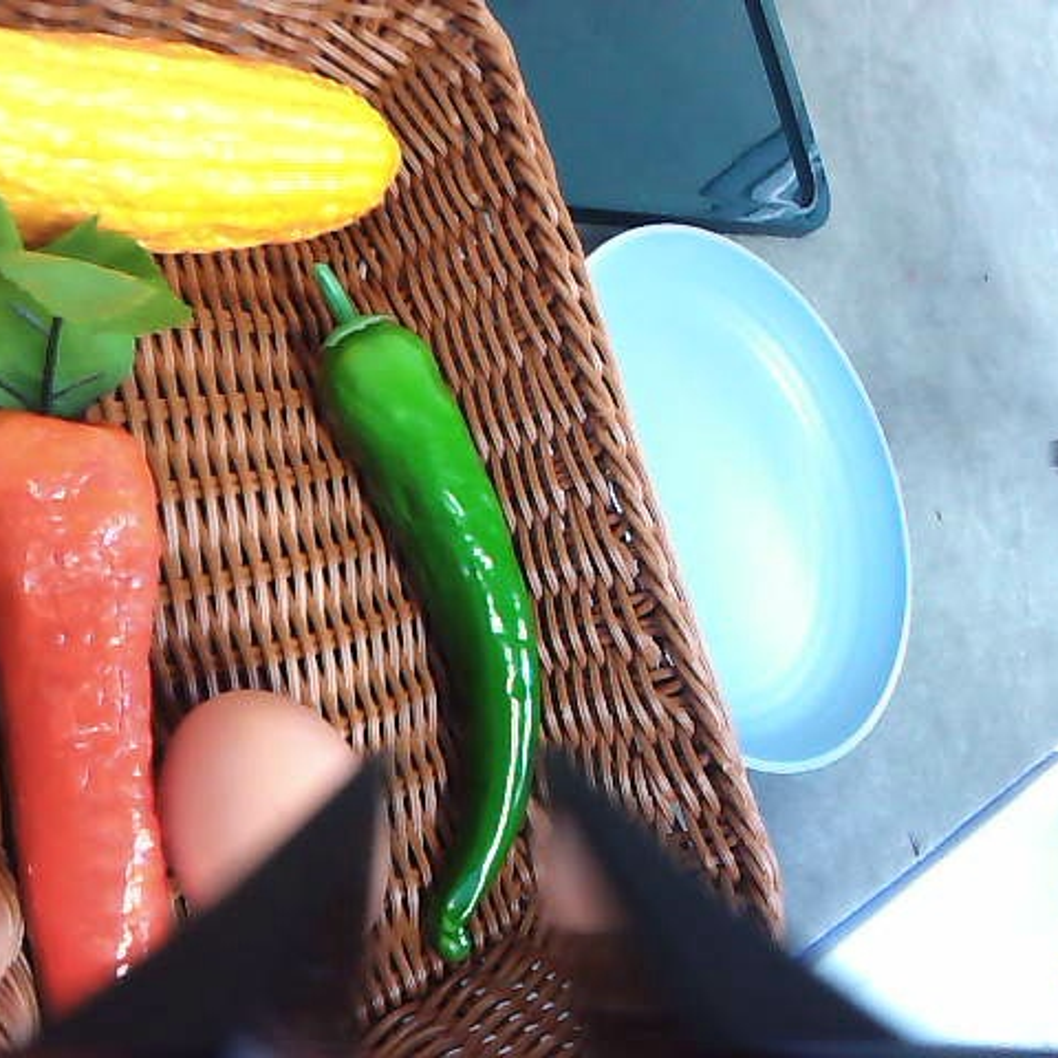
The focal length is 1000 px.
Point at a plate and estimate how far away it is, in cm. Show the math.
Position in the image: (770, 468)
Edge pixels: (693, 227), (859, 741)
Span in the image = √((859 − 693)² + (741 − 227)²) = 540 px
True span ≈ 20.1 cm
Distance = focal length × true span / span in the image = 1000 × 20.1 / 540 = 37.2 cm
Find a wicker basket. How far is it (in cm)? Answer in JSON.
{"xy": [285, 596], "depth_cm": 25.9}
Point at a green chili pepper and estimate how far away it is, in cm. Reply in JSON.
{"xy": [402, 430], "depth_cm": 25.5}
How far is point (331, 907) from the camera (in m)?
0.09
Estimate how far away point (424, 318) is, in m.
0.29
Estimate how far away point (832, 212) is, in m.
0.50
